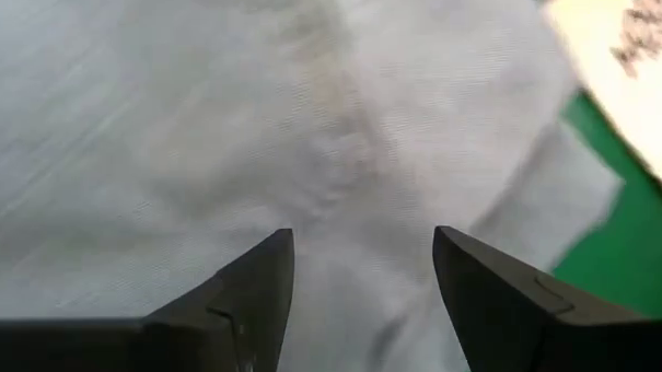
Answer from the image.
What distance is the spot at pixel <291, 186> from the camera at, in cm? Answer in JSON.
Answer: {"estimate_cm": 14.9}
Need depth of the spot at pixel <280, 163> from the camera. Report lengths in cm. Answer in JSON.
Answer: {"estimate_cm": 14.7}
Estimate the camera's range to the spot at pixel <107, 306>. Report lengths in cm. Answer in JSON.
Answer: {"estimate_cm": 11.5}
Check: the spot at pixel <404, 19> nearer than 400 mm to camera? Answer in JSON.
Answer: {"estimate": true}
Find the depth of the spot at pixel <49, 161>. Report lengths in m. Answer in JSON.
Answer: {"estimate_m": 0.112}
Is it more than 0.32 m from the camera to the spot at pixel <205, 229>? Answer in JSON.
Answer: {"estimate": false}
